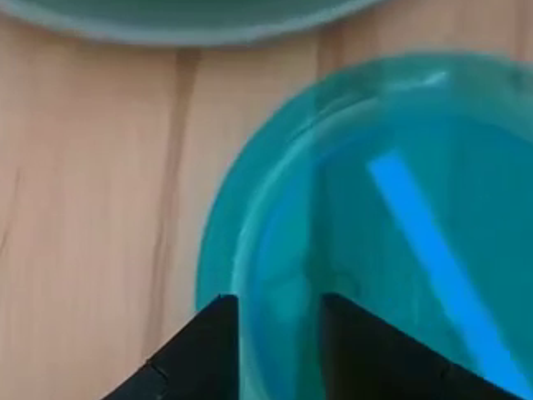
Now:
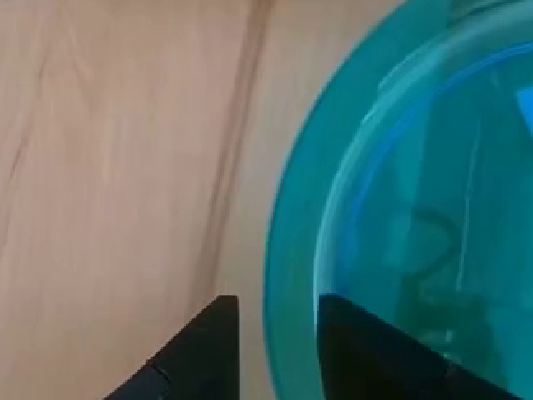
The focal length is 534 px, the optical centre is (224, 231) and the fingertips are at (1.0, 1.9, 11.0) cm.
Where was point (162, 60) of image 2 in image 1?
[107, 164]
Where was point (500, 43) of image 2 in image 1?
[351, 128]
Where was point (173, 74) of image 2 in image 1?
[117, 172]
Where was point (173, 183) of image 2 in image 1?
[123, 257]
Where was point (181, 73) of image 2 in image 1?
[123, 170]
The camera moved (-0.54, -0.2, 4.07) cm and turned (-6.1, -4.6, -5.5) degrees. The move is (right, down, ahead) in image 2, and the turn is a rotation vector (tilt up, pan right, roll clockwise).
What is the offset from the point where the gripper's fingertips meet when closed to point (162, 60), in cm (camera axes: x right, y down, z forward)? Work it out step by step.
In image 1: (107, 164)
Lens distortion: small
Corrected for the turn = (107, 164) rotated by (6.1, 4.6, 5.5) degrees = (159, 98)
Disparity in y = 98 − 60 = 38 px
Pixels from centre = 98 − 231 = -133 px
Depth = (focal length × move down − pixels from centre × move ahead) ÷ disparity = (534 × (-0.2) − (-133) × 4.07) ÷ 38 = (-106.8 − (-541.31)) ÷ 38 = 434.51 ÷ 38 = 11.4 cm
Right of the camera = (x − centre x) × depth ÷ focal length = (162 − 224) × 11.4 ÷ 534 = -1.3 cm
Down from the camera = (y − centre y) × depth ÷ focal length = (60 − 231) × 11.4 ÷ 534 = -3.7 cm
From the fingertips = (right, down, depth) − fingertips = (-1.3, -3.7, 11.4) − (1.0, 1.9, 11.0) = (-2.3, -5.6, 0.4) cm
Would the fingertips close on that exact spot? no
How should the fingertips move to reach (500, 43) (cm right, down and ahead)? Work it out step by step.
In image 1: (351, 128)
Lens distortion: small
Corrected for the turn = (351, 128) rotated by (6.1, 4.6, 5.5) degrees = (414, 80)
Disparity in x = 414 − 500 = -86 px
Pixels from centre = 414 − 224 = 190 px
Depth = (focal length × move right − pixels from centre × move ahead) ÷ disparity = (534 × (-0.54) − 190 × 4.07) ÷ (-86) = (-288.36 − 773.3) ÷ (-86) = -1061.66 ÷ (-86) = 12.3 cm
Right of the camera = (x − centre x) × depth ÷ focal length = (500 − 224) × 12.3 ÷ 534 = 6.4 cm
Down from the camera = (y − centre y) × depth ÷ focal length = (43 − 231) × 12.3 ÷ 534 = -4.3 cm
From the fingertips = (right, down, depth) − fingertips = (6.4, -4.3, 12.3) − (1.0, 1.9, 11.0) = (5.4, -6.2, 1.3) cm
Would the fingertips close on that exact spot? no
